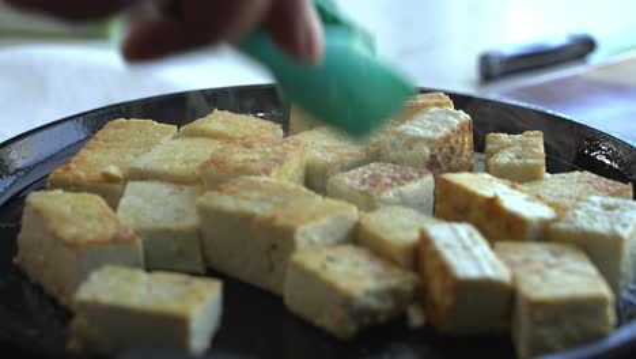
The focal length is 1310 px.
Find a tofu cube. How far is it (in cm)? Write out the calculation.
Location: (268, 227)
Endpoints: (203, 235), (356, 216)
Apparent size = √((356 - 203)² + (235 - 216)²) = 154 px
Real size ≈ 3.5 cm
Distance = focal length · real size / apparent size = 1310 · 3.5 / 154 = 29.8 cm
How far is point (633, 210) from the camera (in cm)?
29.8
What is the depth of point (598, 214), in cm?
29.6
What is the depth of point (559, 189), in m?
0.320
